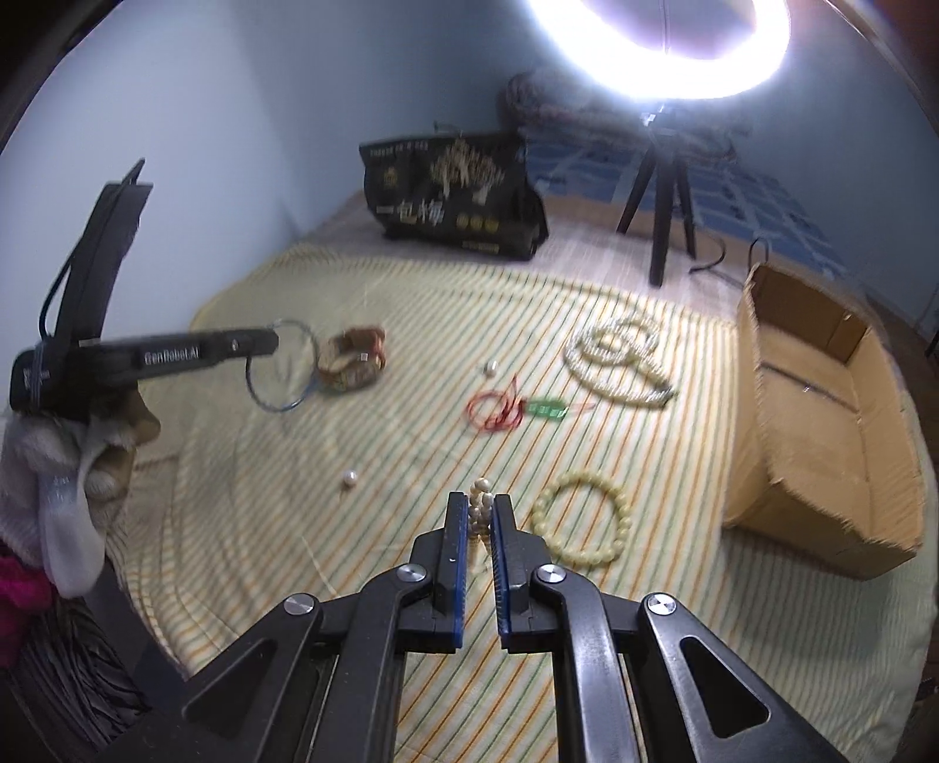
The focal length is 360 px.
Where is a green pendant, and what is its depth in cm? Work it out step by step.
Pixel: (546, 409)
Opposite edges: (525, 404), (567, 411)
Size in pixels = √((567 - 525)² + (411 - 404)²) = 43 px
Physical size ≈ 3.0 cm
Depth = focal length × physical size / size in pixels = 360 × 3.0 / 43 = 25.1 cm
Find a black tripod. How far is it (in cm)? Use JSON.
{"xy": [660, 157], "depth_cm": 27.4}
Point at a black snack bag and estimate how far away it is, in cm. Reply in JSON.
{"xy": [464, 192], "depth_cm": 35.6}
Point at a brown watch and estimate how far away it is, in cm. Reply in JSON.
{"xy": [357, 372], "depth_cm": 28.1}
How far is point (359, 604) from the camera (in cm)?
6.9
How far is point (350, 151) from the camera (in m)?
0.530
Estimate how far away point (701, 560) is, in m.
0.170
